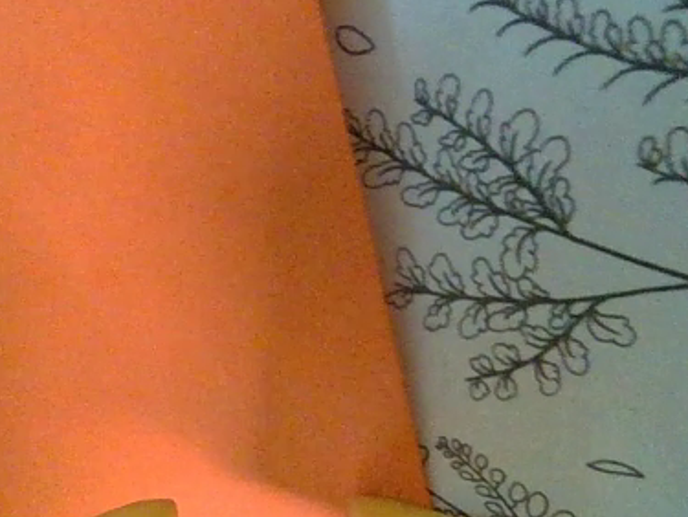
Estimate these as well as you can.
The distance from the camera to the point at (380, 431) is 8.6 centimeters.
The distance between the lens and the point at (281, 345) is 8.8 centimeters.
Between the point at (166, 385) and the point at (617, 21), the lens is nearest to the point at (617, 21).
